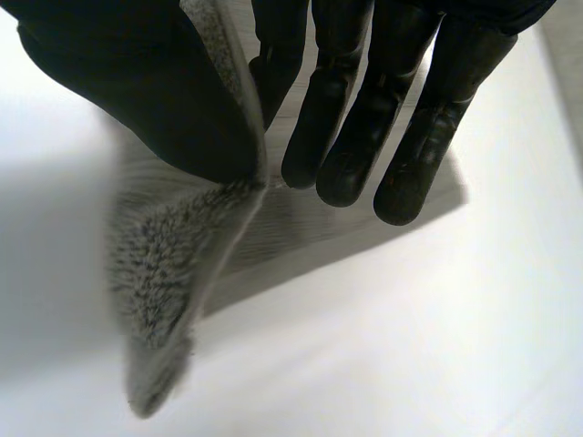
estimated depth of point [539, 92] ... 552 millimeters
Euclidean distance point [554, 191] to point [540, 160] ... 50 millimeters
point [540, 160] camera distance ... 518 millimeters
